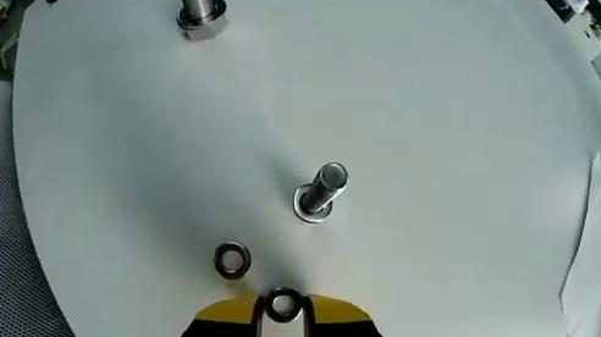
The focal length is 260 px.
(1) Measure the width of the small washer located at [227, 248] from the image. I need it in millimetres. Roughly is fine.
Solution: 19
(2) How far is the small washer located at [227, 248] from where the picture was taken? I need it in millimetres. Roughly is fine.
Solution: 129
